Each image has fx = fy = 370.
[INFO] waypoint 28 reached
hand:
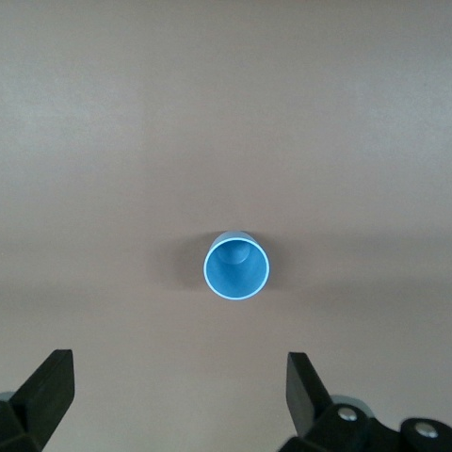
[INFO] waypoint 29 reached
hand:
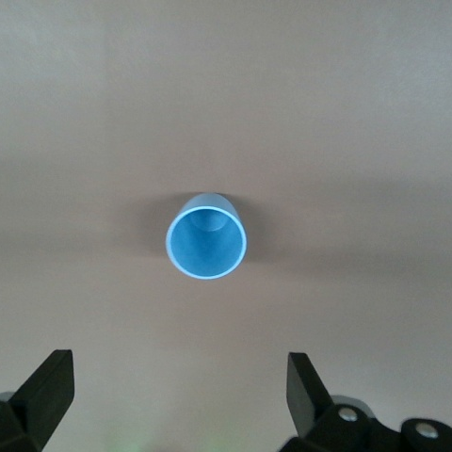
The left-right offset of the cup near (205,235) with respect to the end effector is 1.1 centimeters to the right.
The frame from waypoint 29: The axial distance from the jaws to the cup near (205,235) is 29.4 centimeters.
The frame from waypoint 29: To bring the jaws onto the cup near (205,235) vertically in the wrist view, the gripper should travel 1.5 centimeters up.
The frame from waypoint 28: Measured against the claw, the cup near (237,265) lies right.
